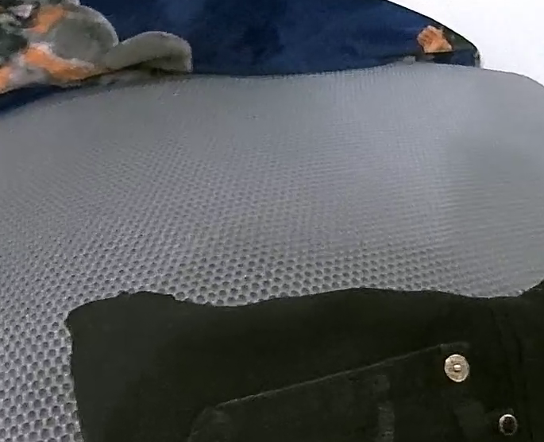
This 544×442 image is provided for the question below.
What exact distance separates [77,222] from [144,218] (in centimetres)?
4.3

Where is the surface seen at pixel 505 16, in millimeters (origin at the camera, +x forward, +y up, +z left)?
(623, 320, -355)

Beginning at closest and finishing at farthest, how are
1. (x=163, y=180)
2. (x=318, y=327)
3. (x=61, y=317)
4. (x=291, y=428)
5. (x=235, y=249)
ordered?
1. (x=291, y=428)
2. (x=318, y=327)
3. (x=61, y=317)
4. (x=235, y=249)
5. (x=163, y=180)

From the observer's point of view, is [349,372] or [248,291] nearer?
[349,372]

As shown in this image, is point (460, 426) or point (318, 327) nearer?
point (460, 426)

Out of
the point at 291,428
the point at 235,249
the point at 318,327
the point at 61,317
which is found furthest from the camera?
the point at 235,249

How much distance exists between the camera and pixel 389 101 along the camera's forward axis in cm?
45.7

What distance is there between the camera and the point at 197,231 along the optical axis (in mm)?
289

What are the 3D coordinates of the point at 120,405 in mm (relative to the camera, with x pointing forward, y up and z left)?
(156, -64, 53)

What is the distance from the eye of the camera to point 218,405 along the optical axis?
6.06 inches

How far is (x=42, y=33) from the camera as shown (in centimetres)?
38.5

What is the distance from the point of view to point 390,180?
1.153 feet

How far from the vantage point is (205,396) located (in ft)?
0.514

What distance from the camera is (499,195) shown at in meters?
0.358

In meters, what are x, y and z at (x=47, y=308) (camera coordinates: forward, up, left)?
(0.233, -0.043, 0.117)

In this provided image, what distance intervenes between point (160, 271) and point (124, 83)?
264mm

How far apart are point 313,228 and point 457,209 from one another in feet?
0.375

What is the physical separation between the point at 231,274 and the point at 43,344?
0.106 meters

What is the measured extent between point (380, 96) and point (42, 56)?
310 mm

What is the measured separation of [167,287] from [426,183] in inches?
8.30

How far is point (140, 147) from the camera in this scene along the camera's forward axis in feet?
1.184

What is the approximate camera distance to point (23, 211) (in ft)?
0.979

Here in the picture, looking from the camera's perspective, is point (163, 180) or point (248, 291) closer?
point (248, 291)
